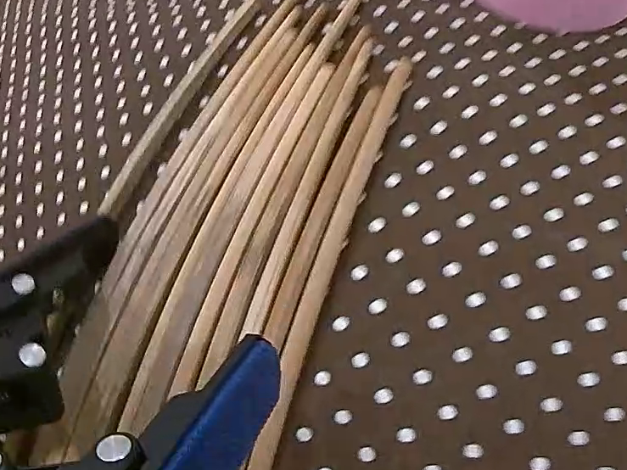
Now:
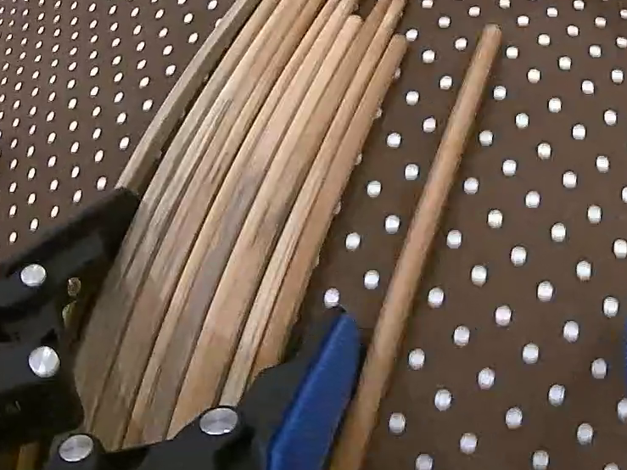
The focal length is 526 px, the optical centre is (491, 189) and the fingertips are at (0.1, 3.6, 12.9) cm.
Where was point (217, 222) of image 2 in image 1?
[201, 250]
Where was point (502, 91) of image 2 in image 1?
[440, 126]
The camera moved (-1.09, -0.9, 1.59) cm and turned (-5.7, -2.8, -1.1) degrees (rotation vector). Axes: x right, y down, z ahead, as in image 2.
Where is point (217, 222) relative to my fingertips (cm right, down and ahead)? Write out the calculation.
In image 1: (201, 250)
Lens distortion: too large to triangulate
Depth: about 13.0 cm
Right of the camera: about -7.5 cm
Down from the camera: about 0.9 cm
From the fingertips = (right, down, depth) - fingertips = (-7.5, 0.9, 13.0) - (0.1, 3.6, 12.9) = (-7.6, -2.7, 0.1) cm
Between the fingers? no
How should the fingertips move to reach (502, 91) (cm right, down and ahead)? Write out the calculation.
In image 1: (440, 126)
Lens distortion: small
With the camera's turn undone = (440, 126) rotated by (5.7, 2.8, 1.1) degrees = (467, 72)
Shift in x = 467 - 502 = -35 px
Pixels from centre = 467 - 491 = -24 px
Depth = (focal length * move right - pixels from centre * move ahead) / shift = (526 * (-1.09) - (-24) * 1.59) / (-35) = (-573.34 - (-38.16)) / (-35) = -535.18 / (-35) = 15.3 cm
Right of the camera = (x - centre x) * depth / focal length = (502 - 491) * 15.3 / 526 = 0.3 cm
Down from the camera = (y - centre y) * depth / focal length = (91 - 189) * 15.3 / 526 = -2.9 cm
From the fingertips = (right, down, depth) - fingertips = (0.3, -2.9, 15.3) - (0.1, 3.6, 12.9) = (0.2, -6.5, 2.4) cm
Between the fingers? no
